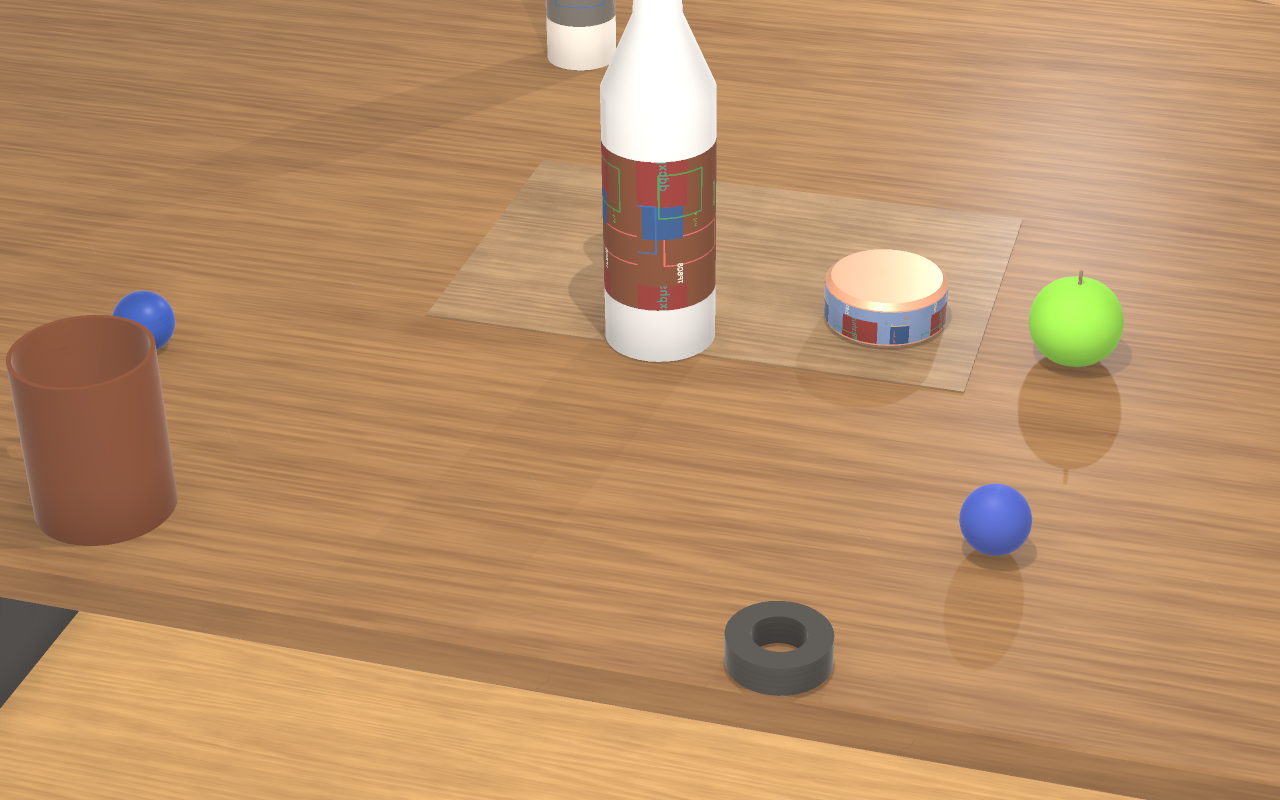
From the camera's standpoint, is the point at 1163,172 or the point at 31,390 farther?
the point at 1163,172

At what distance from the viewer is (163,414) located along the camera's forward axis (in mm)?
1379

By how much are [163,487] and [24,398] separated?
10.4 cm

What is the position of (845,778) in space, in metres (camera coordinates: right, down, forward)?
(0.213, 0.392, 2.366)

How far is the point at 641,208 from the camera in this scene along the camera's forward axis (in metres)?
1.49

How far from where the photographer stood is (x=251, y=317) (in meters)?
1.61

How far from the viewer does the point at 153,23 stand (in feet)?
6.77

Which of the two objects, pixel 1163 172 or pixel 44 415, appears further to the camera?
pixel 1163 172

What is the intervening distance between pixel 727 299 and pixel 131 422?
46.2cm

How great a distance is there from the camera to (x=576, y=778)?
7.778 ft

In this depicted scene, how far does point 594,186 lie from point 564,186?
23 millimetres

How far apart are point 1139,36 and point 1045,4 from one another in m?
0.10

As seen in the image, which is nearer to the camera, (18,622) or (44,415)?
(44,415)

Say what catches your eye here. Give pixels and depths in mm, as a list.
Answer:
- can [886, 298]: 1548 mm

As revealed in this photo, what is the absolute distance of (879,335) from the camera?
5.092 feet

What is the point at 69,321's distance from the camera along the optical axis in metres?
1.39

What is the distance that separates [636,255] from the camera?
150.9cm

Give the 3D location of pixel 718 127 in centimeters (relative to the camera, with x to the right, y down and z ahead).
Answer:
(6.4, -22.3, 186.5)
